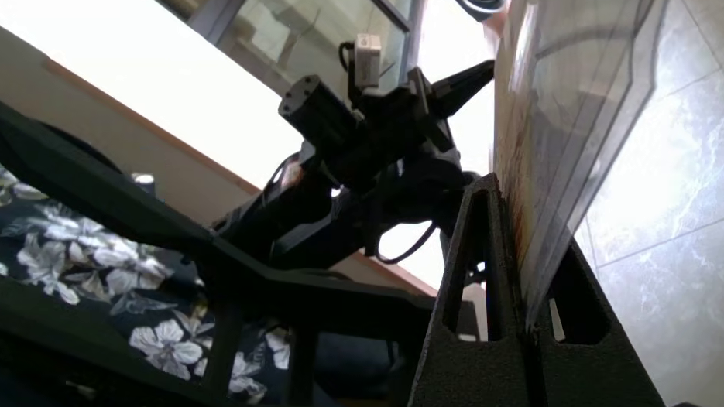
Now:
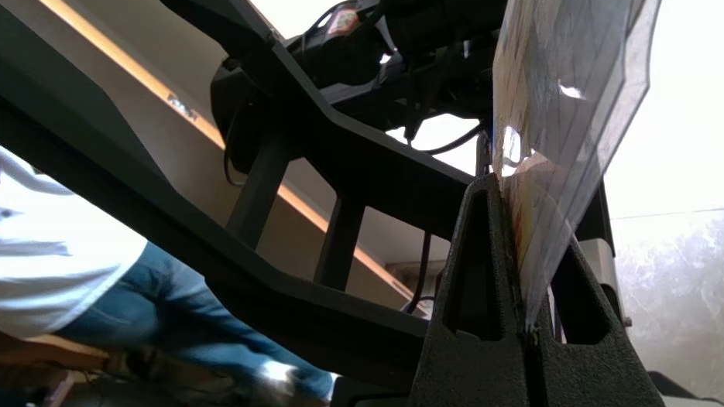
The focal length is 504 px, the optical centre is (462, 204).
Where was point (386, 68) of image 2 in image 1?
[338, 200]
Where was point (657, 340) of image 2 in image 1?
[682, 370]
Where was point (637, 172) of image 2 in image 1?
[616, 214]
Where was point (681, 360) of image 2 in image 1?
[710, 384]
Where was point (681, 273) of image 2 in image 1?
[684, 298]
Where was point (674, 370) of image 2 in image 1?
[706, 396]
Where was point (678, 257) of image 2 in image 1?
[677, 283]
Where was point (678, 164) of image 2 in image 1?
[650, 196]
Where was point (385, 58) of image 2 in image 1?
[334, 192]
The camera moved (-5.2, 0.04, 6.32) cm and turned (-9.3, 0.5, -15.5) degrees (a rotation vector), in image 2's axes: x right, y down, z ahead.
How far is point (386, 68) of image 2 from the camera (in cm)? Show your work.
Same point in image 1: (338, 200)
Lens distortion: small
With the camera's turn undone = (338, 200) rotated by (9.3, -0.5, 15.5) degrees = (348, 84)
Shift in x = 348 - 386 = -38 px
Pixels from centre = 348 - 462 = -114 px
Depth = (focal length × move right - pixels from centre × move ahead) / shift = (504 × (-5.2) - (-114) × 6.32) / (-38) = (-2620.8 - (-720.48)) / (-38) = -1900.32 / (-38) = 50.0 cm
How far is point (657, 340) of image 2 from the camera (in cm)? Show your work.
Same point in image 1: (682, 370)
Lens distortion: small
With the camera's turn undone = (682, 370) rotated by (9.3, -0.5, 15.5) degrees = (628, 332)
Shift in x = 628 - 657 = -29 px
Pixels from centre = 628 - 462 = 166 px
Depth = (focal length × move right - pixels from centre × move ahead) / shift = (504 × (-5.2) - 166 × 6.32) / (-29) = (-2620.8 - 1049.12) / (-29) = -3669.92 / (-29) = 126.5 cm
